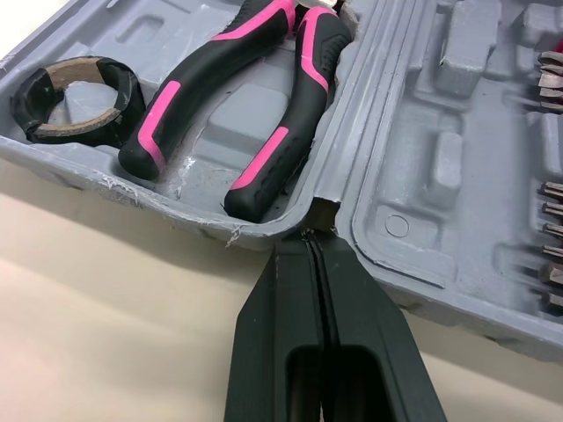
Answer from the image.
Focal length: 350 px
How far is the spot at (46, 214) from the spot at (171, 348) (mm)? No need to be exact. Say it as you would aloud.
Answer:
Sixty-two millimetres.
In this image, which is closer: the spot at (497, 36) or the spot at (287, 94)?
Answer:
The spot at (287, 94).
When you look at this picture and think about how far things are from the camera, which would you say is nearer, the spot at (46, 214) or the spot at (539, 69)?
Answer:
The spot at (46, 214).
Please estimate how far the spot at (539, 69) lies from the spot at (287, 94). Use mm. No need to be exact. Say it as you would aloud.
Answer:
One hundred six millimetres.
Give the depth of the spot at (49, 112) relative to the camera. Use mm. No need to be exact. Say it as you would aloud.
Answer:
One hundred twenty-four millimetres.
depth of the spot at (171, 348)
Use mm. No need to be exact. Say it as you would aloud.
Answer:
Ninety-six millimetres.
